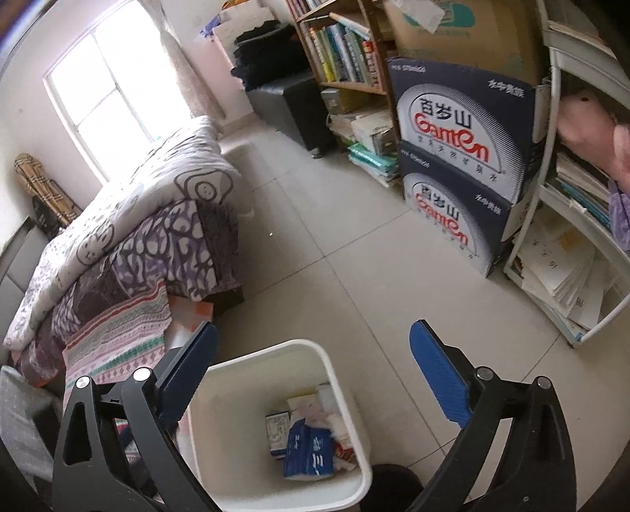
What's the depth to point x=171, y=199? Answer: ~49.6 cm
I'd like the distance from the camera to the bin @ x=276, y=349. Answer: ~29.7 cm
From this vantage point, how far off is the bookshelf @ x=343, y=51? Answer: ~60.9 cm
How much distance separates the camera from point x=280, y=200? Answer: ~100.0 cm
